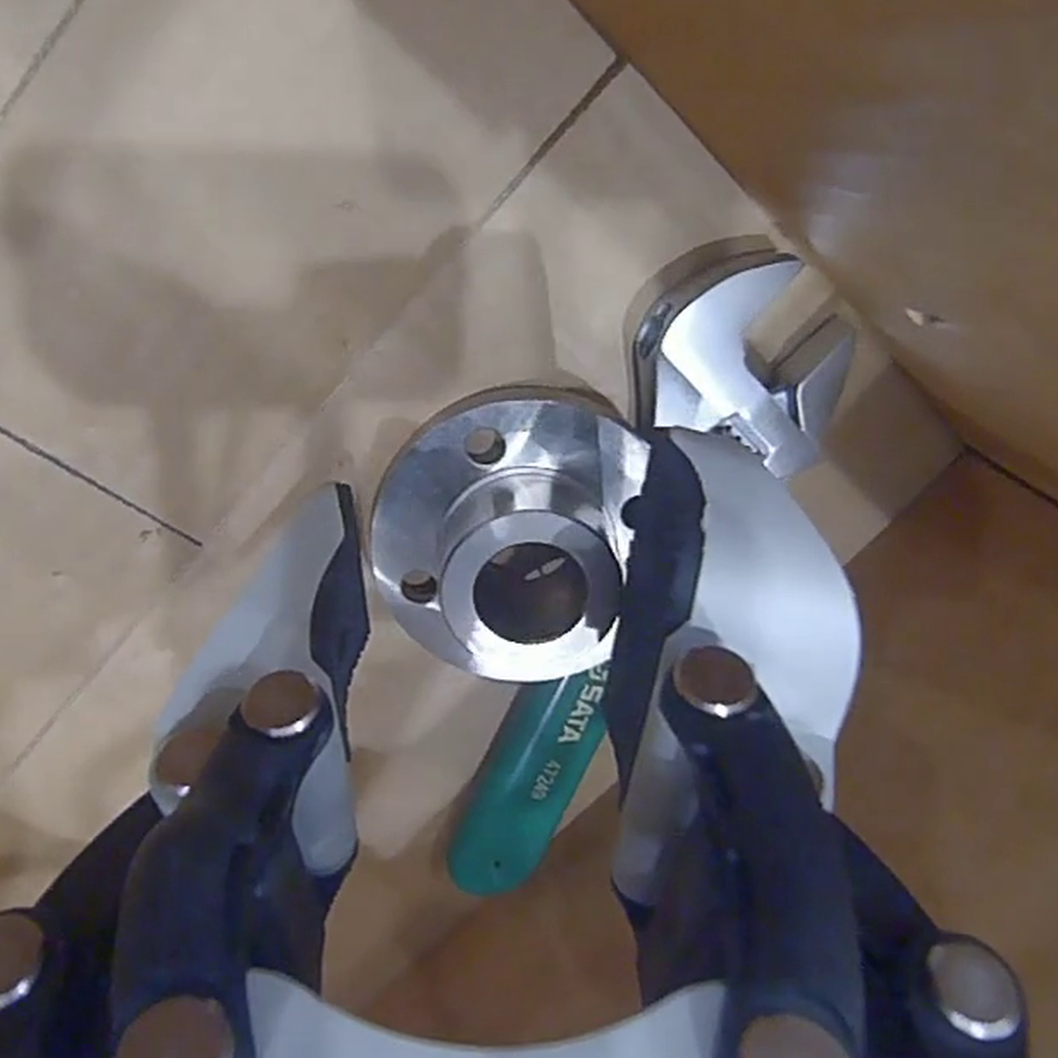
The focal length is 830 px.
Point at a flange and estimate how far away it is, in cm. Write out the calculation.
Position in the image: (442, 489)
Endpoints: (474, 675), (528, 384)
Apparent size = sqrt((528 - 474)**2 + (675 - 384)**2) = 296 px
Real size ~ 5.3 cm
Distance from the camera = focal length * real size / apparent size = 830 * 5.3 / 296 = 14.9 cm
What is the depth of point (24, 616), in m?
0.153
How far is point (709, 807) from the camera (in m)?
0.077
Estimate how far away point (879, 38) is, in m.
0.069
